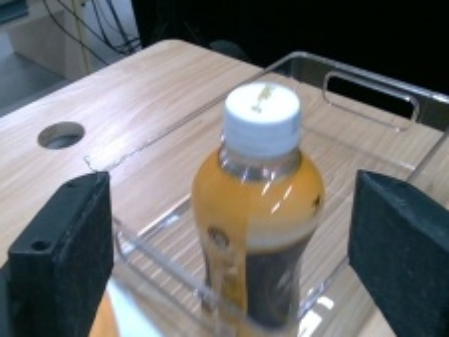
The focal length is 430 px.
open gripper how much for the white bottle cap near x=262, y=118?
[a] 0.6 in
[b] 0.4 in
[c] 1.1 in
c
